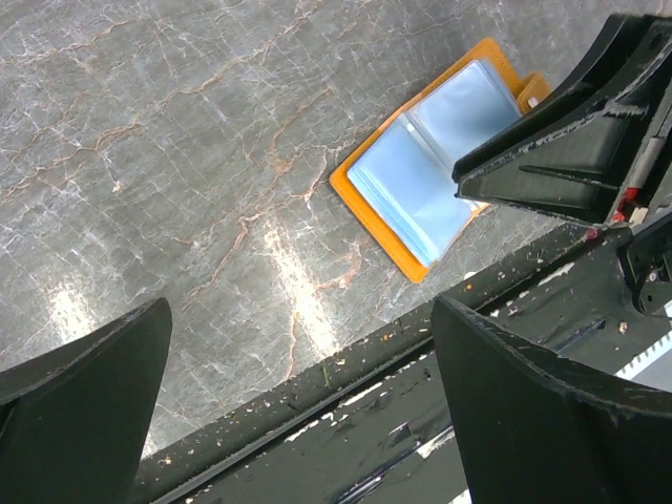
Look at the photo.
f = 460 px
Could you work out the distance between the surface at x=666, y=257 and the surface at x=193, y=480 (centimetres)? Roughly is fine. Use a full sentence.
distance from the surface at x=666, y=257 to the surface at x=193, y=480 is roughly 45 cm
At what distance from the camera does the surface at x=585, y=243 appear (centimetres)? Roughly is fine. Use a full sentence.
Measured from the camera, the surface at x=585, y=243 is 43 cm away.
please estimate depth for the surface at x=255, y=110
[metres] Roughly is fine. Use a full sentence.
The z-distance from the camera to the surface at x=255, y=110 is 0.30 m.
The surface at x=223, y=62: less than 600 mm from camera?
Yes.
